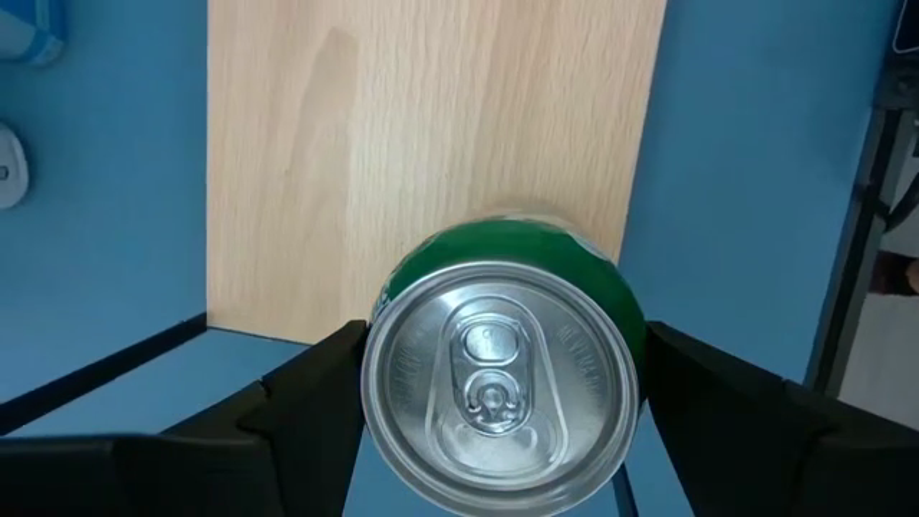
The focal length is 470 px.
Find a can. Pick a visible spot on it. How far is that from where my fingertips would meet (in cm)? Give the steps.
Where the fingertips would meet: at (506, 341), depth ~ 11.0 cm
Can: at (506, 354), depth ~ 8.7 cm
Forward = object depth - fingertip depth = 8.7 - 11.0 = -2.3 cm
Right of the fingertips ~ -0.2 cm
Down from the fingertips ~ -0.2 cm
Distance = sqrt(forward**2 + right**2 + down**2) = sqrt((-2.3)**2 + (-0.2)**2 + (-0.2)**2) = 2.3 cm
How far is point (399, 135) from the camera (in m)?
0.197
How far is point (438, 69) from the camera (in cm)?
18.8
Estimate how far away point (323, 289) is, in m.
0.220
